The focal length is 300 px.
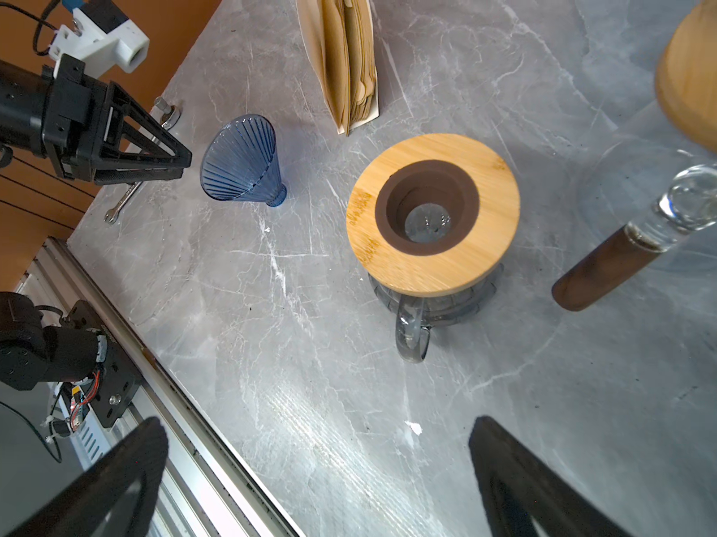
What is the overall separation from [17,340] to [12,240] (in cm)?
36.8

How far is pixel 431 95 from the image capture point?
343mm

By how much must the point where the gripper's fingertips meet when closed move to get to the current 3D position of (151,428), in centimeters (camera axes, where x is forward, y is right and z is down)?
(-1.5, -4.6, -0.5)

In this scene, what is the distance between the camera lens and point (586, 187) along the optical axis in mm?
272

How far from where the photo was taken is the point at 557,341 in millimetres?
247

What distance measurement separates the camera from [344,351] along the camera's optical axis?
0.289m

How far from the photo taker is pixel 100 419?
34.5 cm

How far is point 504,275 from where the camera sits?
270 mm

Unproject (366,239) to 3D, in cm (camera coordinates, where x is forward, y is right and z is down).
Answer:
(19.4, 0.4, -1.8)

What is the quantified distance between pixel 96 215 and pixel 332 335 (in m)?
0.504

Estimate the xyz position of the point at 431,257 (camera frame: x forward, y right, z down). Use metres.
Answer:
(0.179, 0.040, -0.006)

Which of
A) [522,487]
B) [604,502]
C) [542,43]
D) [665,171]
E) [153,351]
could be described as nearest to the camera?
[522,487]

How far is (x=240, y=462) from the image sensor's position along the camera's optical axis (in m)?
0.290

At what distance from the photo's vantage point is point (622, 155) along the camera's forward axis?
0.890 feet

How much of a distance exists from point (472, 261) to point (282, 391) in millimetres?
219

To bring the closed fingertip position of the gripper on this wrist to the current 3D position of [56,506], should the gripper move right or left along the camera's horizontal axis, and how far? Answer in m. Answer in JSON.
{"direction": "left", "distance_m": 0.048}

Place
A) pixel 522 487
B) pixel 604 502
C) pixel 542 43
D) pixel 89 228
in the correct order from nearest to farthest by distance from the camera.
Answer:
pixel 522 487 → pixel 604 502 → pixel 542 43 → pixel 89 228

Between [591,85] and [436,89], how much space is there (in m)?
0.135

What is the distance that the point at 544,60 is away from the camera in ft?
1.034

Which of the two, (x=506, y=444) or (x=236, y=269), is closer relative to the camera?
(x=506, y=444)

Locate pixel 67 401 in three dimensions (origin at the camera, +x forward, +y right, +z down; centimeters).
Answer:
(37.9, -40.7, 17.5)

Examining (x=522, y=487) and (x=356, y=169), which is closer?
(x=522, y=487)

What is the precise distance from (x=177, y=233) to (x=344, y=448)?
345 millimetres

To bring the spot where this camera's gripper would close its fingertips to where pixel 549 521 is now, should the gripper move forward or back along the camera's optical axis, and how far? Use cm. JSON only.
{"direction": "back", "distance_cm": 2.2}

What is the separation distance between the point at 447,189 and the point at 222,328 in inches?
11.07

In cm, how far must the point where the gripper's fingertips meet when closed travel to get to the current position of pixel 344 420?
19.4

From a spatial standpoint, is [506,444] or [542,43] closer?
[506,444]
